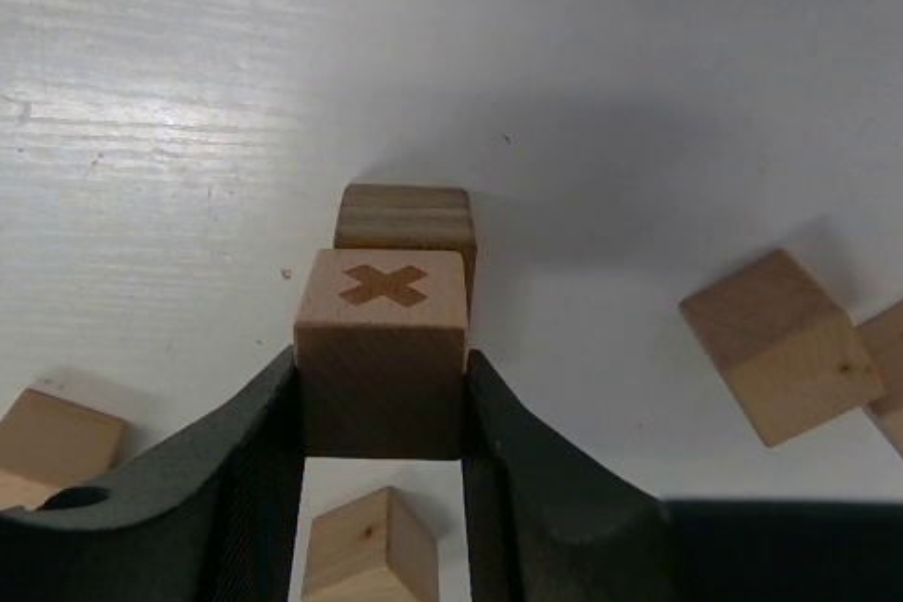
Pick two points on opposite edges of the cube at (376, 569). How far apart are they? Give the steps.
Actual size ≈ 4.5 cm
Edges: (303, 601), (436, 544)
Apparent size = √((436 - 303)² + (601 - 544)²) = 145 px
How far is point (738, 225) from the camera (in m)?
0.18
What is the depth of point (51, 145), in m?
0.17
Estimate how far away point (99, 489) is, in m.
0.08
